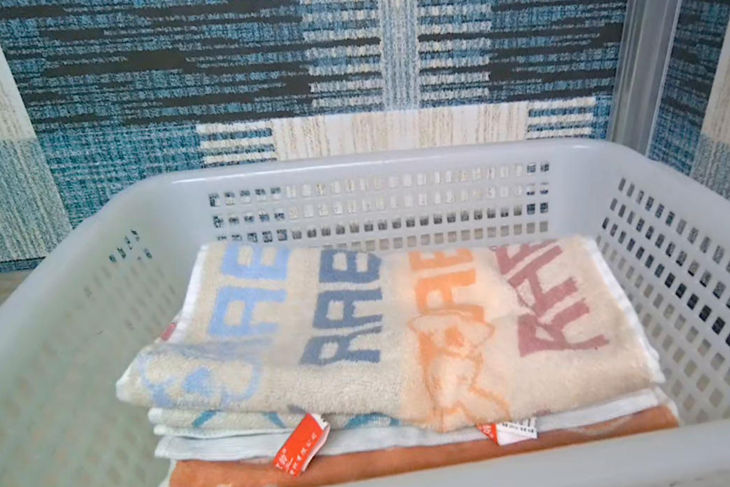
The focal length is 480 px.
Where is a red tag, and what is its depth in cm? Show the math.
Position in the image: (305, 442)
Edges: (283, 470), (321, 420)
Size in the image = sqrt((321 - 283)^2 + (470 - 420)^2) = 63 px
Real size ≈ 2.7 cm
Distance from the camera = focal length * real size / size in the image = 480 * 2.7 / 63 = 20.6 cm
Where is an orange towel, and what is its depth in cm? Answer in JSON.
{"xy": [202, 480], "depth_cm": 21.3}
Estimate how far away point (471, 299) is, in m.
0.282
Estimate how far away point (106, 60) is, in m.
0.418
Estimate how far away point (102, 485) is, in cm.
22.2
